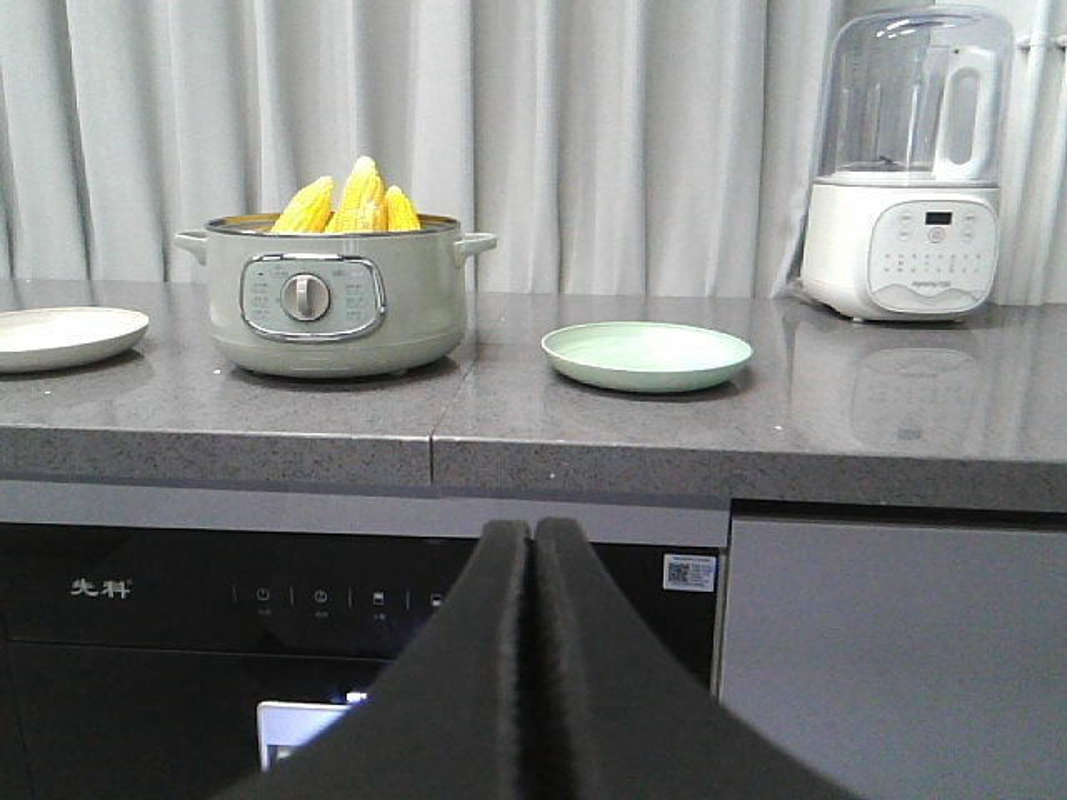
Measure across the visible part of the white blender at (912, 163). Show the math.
Actual span: about 21.5 cm
Endpoints: (818, 151), (995, 174)
Span in the image = sqrt((995 - 818)^2 + (174 - 151)^2) = 178 px
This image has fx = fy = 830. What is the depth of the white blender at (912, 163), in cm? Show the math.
Distance from the camera = focal length * actual span / span in the image = 830 * 21.5 / 178 = 100.3 cm
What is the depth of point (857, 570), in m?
0.632
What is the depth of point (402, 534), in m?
0.650
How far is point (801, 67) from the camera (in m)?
1.124
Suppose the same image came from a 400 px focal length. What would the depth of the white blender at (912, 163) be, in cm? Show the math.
Distance from the camera = focal length * actual span / span in the image = 400 * 21.5 / 178 = 48.3 cm
